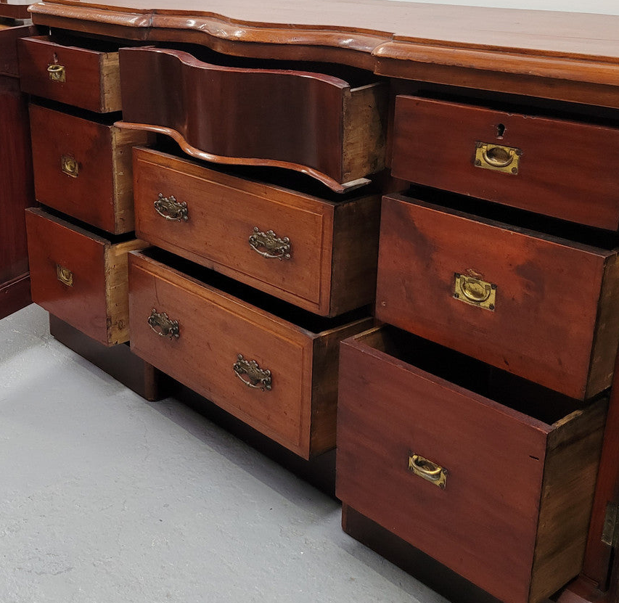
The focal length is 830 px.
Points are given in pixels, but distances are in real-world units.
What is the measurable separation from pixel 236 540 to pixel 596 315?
828mm

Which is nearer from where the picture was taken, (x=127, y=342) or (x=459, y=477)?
(x=459, y=477)

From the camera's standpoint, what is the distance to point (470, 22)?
1.39 metres

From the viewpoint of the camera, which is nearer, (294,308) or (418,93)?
(418,93)

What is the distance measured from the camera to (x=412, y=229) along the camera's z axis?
121cm

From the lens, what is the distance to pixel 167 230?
170 cm

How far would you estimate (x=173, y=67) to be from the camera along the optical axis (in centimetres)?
151

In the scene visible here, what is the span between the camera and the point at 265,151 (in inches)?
54.6

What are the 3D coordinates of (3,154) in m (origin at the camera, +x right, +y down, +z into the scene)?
(-0.74, -0.36, 2.01)

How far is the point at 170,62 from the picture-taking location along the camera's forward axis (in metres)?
1.51

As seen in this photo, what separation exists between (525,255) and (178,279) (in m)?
0.81

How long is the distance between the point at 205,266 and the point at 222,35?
48 cm

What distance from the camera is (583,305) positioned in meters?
1.04

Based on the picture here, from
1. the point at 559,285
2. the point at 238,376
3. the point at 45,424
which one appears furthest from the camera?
the point at 45,424

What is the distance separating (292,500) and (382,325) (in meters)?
0.47

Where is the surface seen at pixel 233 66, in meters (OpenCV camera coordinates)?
(-0.14, -0.44, 1.53)

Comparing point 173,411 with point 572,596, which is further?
point 173,411

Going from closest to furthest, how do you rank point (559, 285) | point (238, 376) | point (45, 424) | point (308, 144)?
point (559, 285) → point (308, 144) → point (238, 376) → point (45, 424)

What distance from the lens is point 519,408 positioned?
59.6 inches

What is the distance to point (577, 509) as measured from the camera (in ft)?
3.86

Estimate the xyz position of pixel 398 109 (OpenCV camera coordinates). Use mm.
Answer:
(131, -281, 1203)

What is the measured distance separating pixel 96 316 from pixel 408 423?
3.11 ft

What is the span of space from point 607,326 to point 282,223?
59 cm
